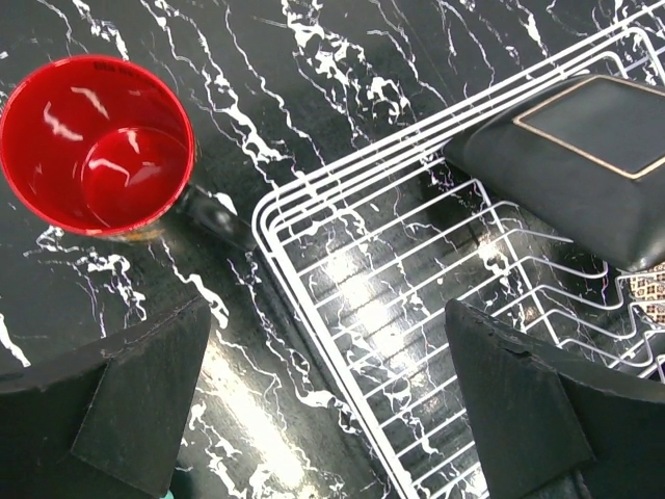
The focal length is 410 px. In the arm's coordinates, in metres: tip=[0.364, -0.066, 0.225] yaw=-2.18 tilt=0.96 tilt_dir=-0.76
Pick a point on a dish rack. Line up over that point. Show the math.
Dish rack: pixel (372, 239)
Going straight down, the gripper lands at: (280, 294)
Error right in the image ≈ 0.085 m
Error up in the image ≈ 0.052 m
Image right, in the arm's axes = (cos(yaw), sin(yaw)) = (cos(-2.18), sin(-2.18)) = (-0.572, -0.820)
Image up, in the arm's axes = (-sin(yaw), cos(yaw)) = (0.820, -0.572)
Move = error right × image right + error up × image up = 0.085 × (-0.572, -0.820) + 0.052 × (0.820, -0.572) = (-0.006, -0.099) m
Target = tip + move = (0.364, -0.066) + (-0.006, -0.099) = (0.358, -0.165) m
Length of the move = √((-0.006)² + (-0.099)²) = 0.099 m
Already lined up (within 0.02 m)? 0.099 ≥ 0.02, so no
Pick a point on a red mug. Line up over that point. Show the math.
Red mug: pixel (98, 148)
Going straight down, the gripper lands at: (280, 294)
Error right in the image ≈ -0.148 m
Error up in the image ≈ 0.115 m
Image right, in the arm's axes = (cos(yaw), sin(yaw)) = (cos(-2.18), sin(-2.18)) = (-0.572, -0.820)
Image up, in the arm's axes = (-sin(yaw), cos(yaw)) = (0.820, -0.572)
Move = error right × image right + error up × image up = -0.148 × (-0.572, -0.820) + 0.115 × (0.820, -0.572) = (0.179, 0.056) m
Target = tip + move = (0.364, -0.066) + (0.179, 0.056) = (0.543, -0.010) m
Length of the move = √(0.179² + 0.056²) = 0.188 m
Already lined up (within 0.02 m)? 0.188 ≥ 0.02, so no
